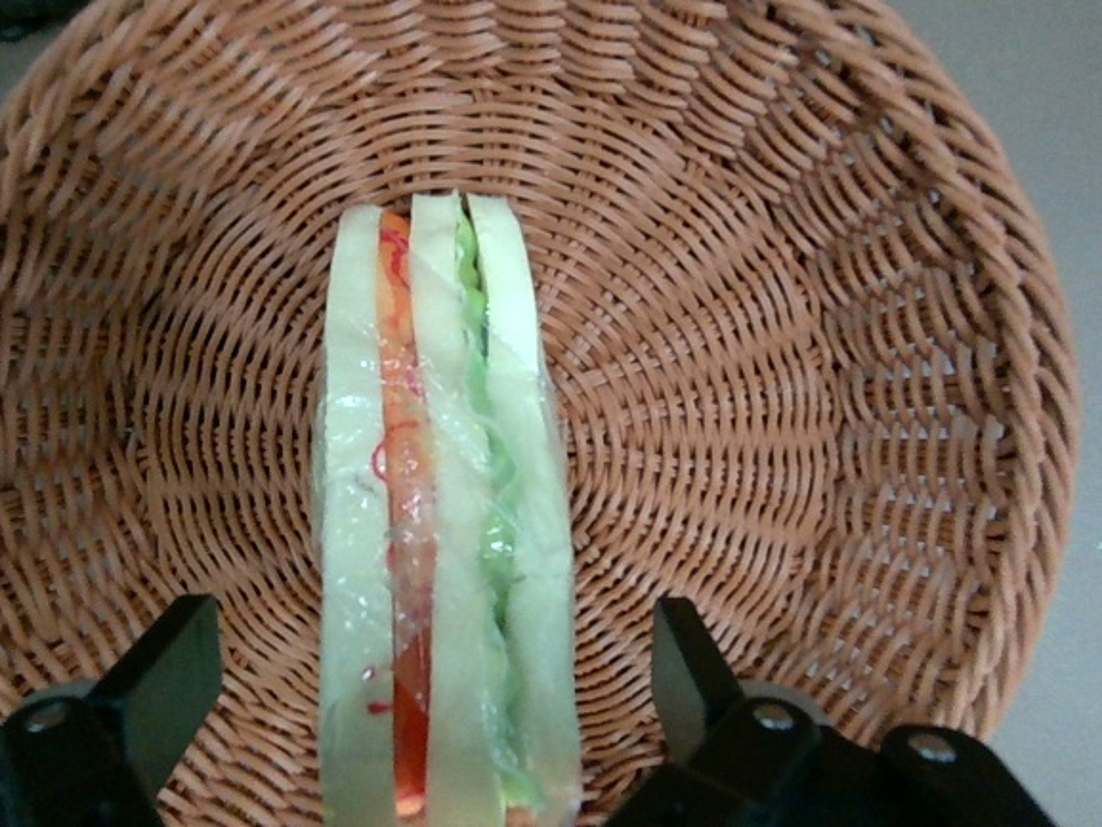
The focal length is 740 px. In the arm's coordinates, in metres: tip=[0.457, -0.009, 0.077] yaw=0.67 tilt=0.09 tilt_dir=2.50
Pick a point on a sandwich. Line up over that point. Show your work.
Sandwich: at (434, 524)
Going straight down, the gripper lands at: (441, 615)
Gap right in the image: about 0.002 m
Gap up in the image: about 0.027 m
Image right, in the arm's axes = (cos(yaw), sin(yaw)) = (cos(0.67), sin(0.67)) = (0.784, 0.621)
Image up, in the arm's axes = (-sin(yaw), cos(yaw)) = (-0.621, 0.784)
Move = gap right * image right + gap up * image up = 0.002 * (0.784, 0.621) + 0.027 * (-0.621, 0.784) = (-0.015, 0.022) m
Target = tip + move = (0.457, -0.009) + (-0.015, 0.022) = (0.442, 0.013) m
Distance to move = sqrt((-0.015)^2 + 0.022^2) = 0.027 m
Lined up already (within 0.02 m)? 0.027 >= 0.02, so no
